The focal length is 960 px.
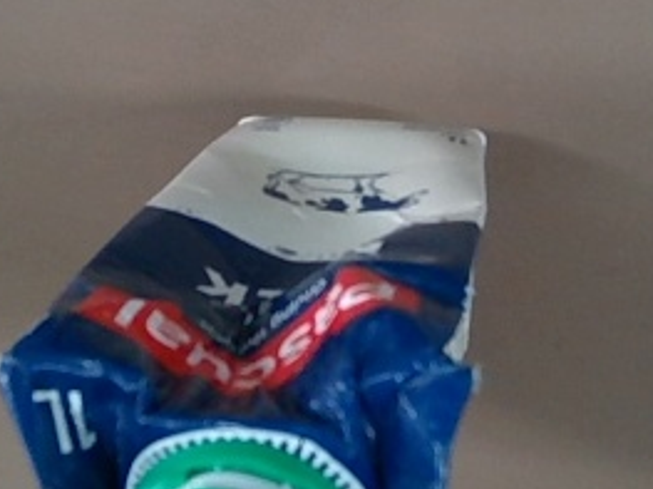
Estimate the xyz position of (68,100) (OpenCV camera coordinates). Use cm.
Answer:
(-9.1, -5.1, 33.7)

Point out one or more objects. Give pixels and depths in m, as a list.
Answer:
- carton (274, 408): 0.125 m

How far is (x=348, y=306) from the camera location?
0.462 ft

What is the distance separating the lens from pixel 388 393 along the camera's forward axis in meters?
0.12

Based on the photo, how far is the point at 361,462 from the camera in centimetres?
12.1

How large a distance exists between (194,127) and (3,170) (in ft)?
0.24

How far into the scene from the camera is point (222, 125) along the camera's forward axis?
1.096 feet

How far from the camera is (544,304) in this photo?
1.124ft

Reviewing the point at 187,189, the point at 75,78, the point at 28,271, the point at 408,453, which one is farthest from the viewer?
the point at 28,271

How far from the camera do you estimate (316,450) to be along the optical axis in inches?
4.68

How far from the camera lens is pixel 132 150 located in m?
0.34

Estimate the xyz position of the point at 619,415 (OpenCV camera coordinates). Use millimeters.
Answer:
(107, 62, 355)

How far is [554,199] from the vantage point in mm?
329

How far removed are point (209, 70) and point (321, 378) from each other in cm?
21.6

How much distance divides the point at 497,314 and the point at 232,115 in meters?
0.12

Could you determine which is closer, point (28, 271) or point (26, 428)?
point (26, 428)

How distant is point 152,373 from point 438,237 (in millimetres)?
70

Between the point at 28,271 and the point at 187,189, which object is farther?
the point at 28,271
